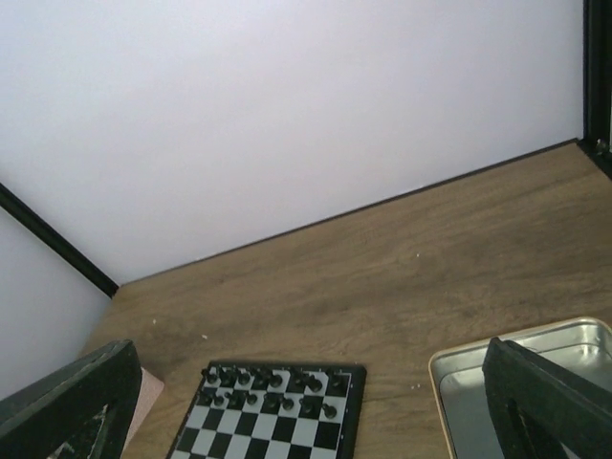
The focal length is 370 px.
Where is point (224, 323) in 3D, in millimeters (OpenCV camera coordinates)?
(-155, 182, 721)

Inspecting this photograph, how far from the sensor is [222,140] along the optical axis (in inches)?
29.34

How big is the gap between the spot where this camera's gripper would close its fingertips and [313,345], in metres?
0.514

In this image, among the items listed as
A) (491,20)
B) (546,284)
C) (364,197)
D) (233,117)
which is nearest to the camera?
(546,284)

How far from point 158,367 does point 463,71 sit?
0.771 meters

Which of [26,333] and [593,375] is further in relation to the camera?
[26,333]

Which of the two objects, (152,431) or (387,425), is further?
(152,431)

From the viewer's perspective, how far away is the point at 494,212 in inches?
24.27

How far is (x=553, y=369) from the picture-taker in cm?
7.5

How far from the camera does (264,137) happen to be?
73.5 cm

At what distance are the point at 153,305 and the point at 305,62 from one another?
64.1 centimetres

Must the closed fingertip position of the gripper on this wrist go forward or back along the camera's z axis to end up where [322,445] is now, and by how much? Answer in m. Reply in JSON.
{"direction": "forward", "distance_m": 0.356}

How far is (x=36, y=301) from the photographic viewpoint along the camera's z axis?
889 mm

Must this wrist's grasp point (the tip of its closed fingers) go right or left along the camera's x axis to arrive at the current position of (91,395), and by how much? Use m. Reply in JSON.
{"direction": "left", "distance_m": 0.045}

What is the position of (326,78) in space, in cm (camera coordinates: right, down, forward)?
(3.9, -26.4, 65.3)

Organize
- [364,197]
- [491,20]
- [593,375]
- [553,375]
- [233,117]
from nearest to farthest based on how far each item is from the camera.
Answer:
[553,375], [593,375], [491,20], [233,117], [364,197]

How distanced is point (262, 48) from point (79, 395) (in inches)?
25.58

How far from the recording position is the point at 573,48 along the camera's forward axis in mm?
590

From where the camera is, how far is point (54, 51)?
2.151ft

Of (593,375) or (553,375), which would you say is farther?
(593,375)

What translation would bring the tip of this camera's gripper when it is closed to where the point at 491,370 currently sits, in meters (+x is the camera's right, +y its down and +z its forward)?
(0.045, 0.001, -0.003)

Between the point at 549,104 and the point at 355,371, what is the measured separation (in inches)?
22.35

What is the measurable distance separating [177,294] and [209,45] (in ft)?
1.777

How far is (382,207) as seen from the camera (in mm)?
761

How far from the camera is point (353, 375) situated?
50.0 cm

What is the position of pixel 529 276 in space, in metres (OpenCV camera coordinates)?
(0.307, 0.065, 0.505)

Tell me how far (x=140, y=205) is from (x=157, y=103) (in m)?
0.269
